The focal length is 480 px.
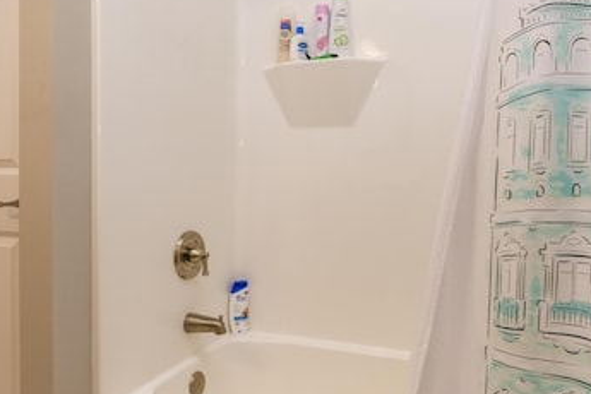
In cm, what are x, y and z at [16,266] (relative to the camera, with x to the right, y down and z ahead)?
(-89, 22, 146)

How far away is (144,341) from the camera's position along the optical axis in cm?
134

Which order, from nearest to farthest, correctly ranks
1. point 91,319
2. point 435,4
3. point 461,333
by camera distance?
1. point 461,333
2. point 91,319
3. point 435,4

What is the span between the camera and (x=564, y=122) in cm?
84

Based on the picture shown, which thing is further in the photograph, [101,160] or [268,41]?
[268,41]

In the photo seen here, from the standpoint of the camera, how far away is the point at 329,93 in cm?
170

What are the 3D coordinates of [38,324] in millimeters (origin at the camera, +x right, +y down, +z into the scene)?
(-606, 300, 1081)

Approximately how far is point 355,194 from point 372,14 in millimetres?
616

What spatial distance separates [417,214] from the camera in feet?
5.39

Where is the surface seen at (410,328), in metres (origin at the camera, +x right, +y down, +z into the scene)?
(0.37, 0.44, 1.65)

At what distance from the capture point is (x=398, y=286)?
1.66m

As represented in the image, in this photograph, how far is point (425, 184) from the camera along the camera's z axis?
1.63 meters

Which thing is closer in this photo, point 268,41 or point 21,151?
point 21,151

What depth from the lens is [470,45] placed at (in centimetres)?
160

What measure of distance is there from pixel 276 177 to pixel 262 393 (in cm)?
78

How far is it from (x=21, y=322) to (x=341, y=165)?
1112 millimetres

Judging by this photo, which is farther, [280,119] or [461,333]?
[280,119]

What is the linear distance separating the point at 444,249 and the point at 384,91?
34.3 inches

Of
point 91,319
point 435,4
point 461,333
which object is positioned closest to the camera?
point 461,333

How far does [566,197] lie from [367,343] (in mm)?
1019

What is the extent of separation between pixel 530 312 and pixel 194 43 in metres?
1.24

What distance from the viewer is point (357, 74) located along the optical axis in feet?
5.42

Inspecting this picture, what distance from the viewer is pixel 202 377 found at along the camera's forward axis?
1.54 metres
